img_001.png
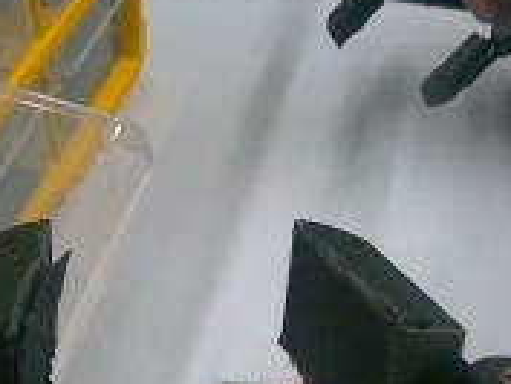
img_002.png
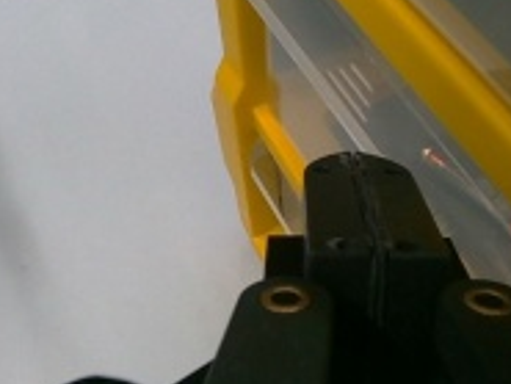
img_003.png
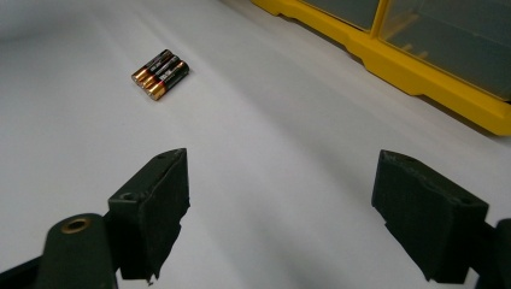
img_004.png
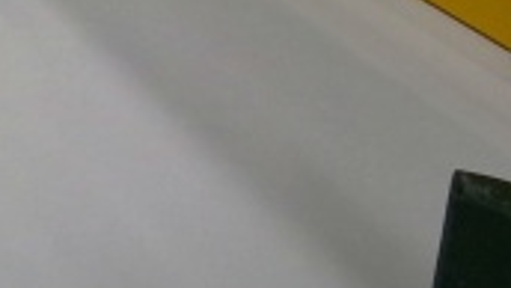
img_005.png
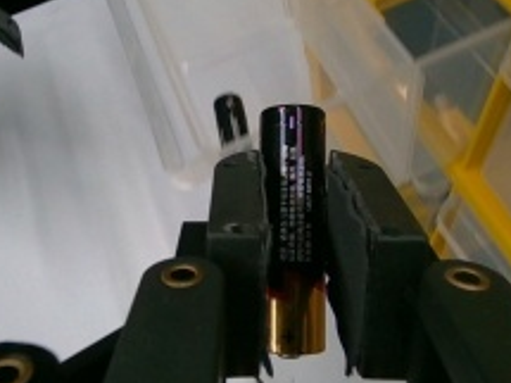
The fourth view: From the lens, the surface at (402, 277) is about 19.6 cm away.
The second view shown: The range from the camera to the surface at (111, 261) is 30.9 cm.
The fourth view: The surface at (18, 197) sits 20.4 cm from the camera.
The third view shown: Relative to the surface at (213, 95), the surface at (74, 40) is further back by 8.5 cm.
